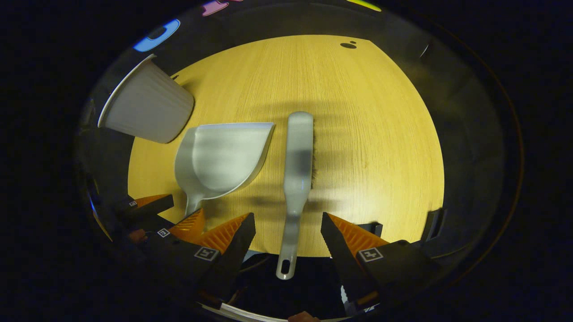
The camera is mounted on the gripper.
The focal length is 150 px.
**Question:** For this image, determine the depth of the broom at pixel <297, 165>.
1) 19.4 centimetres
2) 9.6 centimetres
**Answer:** 1)

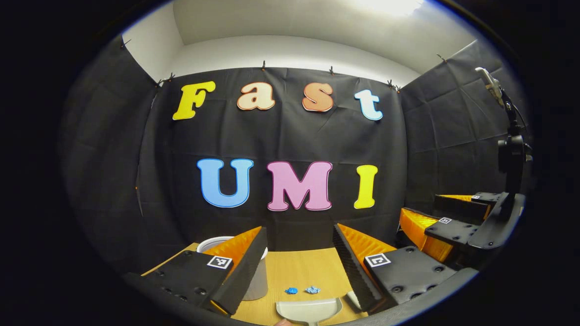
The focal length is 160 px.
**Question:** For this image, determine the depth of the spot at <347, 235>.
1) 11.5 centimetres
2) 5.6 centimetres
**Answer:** 1)

